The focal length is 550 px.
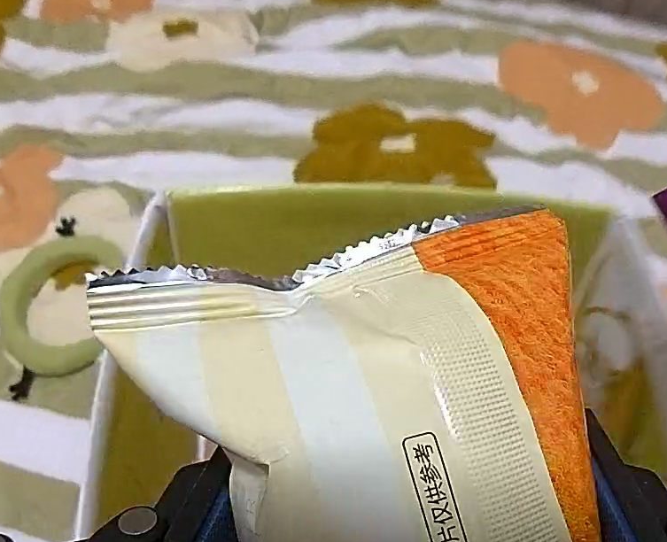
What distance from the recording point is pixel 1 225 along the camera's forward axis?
0.636 m

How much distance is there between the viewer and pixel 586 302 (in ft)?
0.939

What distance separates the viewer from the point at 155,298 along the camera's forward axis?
0.311ft

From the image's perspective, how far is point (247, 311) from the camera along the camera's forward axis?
9.5 cm

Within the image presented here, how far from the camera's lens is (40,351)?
1.749 ft

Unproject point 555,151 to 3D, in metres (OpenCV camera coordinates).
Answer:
(0.308, -0.170, 0.710)

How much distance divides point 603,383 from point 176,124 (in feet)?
2.163

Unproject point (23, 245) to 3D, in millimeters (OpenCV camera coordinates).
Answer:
(-400, -33, 620)

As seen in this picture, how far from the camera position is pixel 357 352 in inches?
3.46

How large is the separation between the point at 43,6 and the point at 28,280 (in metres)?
0.552

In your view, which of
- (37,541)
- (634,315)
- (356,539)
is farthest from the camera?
(37,541)

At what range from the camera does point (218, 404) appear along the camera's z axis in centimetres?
8.6

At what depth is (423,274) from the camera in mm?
101

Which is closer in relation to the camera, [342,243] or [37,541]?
[342,243]

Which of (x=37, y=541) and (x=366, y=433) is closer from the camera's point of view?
(x=366, y=433)

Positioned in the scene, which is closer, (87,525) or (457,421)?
(457,421)

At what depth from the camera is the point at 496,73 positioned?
2.598ft

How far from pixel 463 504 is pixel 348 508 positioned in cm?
1.8

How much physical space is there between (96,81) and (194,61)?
0.517 feet

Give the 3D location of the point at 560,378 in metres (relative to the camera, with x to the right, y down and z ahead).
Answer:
(0.039, 0.019, 0.087)

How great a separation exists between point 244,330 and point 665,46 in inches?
47.67

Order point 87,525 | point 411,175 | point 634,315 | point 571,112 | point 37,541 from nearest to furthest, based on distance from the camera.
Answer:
point 87,525 < point 634,315 < point 37,541 < point 411,175 < point 571,112

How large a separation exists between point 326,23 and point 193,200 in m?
0.735
